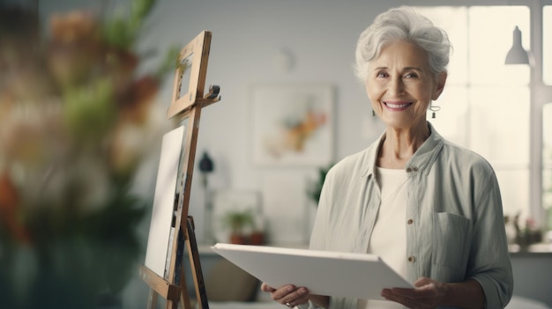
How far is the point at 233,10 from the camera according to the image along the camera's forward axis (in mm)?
4906

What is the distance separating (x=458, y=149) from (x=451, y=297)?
388 mm

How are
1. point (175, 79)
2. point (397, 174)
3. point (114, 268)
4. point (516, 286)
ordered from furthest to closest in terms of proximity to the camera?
point (516, 286) > point (114, 268) > point (175, 79) > point (397, 174)

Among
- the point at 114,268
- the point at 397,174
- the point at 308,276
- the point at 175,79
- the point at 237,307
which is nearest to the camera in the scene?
the point at 308,276

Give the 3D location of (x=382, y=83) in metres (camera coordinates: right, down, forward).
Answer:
(0.28, -0.19, 1.51)

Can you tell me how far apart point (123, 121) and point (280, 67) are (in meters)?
1.98

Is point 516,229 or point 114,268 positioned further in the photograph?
point 516,229

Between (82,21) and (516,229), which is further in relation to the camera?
(516,229)

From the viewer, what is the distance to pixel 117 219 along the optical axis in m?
3.22

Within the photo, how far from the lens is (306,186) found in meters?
4.83

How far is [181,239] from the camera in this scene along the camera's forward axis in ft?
6.33

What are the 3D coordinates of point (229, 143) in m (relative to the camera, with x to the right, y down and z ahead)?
(-0.39, -0.10, 4.87)

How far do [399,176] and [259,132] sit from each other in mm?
3386

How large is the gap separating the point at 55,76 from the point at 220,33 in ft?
6.65

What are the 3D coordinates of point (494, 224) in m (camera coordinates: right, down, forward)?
(0.52, 0.17, 1.38)

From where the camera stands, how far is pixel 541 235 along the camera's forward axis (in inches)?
184

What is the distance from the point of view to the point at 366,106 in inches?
191

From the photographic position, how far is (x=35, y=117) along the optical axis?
3025 millimetres

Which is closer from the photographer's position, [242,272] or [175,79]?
[175,79]

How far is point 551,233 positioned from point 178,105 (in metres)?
3.83

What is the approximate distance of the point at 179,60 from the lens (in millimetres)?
2270

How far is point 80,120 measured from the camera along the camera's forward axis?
10.1 feet

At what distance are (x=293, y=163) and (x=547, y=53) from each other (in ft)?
7.61
